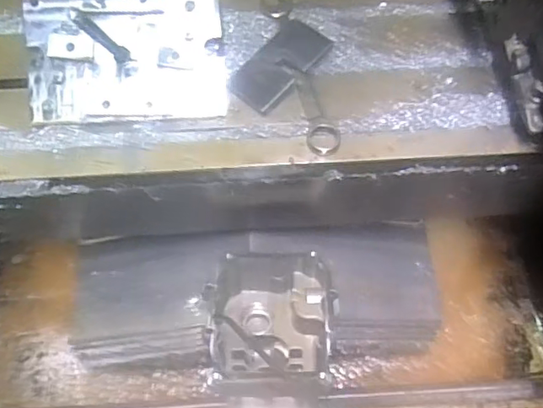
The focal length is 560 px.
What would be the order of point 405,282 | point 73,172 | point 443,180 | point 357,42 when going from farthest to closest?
point 443,180
point 405,282
point 357,42
point 73,172

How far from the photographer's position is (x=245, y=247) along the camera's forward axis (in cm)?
96.6

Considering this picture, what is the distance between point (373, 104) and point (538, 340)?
61.7cm

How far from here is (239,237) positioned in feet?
3.214

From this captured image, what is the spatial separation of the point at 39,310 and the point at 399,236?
70.8cm

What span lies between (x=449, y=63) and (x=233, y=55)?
322 millimetres

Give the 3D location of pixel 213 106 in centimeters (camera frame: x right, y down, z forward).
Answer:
(-8.2, -13.9, 80.0)

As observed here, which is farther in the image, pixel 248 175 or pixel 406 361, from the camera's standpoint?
pixel 406 361

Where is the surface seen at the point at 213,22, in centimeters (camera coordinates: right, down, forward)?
(-8.1, -25.6, 79.1)

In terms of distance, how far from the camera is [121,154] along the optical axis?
30.25 inches

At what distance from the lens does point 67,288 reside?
110.9 centimetres

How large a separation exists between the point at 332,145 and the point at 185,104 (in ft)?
0.711

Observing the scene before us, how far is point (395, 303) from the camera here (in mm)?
988

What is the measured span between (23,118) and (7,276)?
1.490 feet

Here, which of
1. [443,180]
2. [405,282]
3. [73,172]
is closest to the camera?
[73,172]

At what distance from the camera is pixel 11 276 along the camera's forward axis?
1.122m

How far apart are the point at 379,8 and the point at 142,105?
0.399 meters

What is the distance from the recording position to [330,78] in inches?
32.13

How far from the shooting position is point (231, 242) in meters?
0.974

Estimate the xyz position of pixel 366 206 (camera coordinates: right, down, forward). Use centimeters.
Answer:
(16.7, 0.5, 99.0)

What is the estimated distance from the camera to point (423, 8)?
88.1cm

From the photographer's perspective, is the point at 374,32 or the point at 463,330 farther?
the point at 463,330

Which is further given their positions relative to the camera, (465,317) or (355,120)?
(465,317)
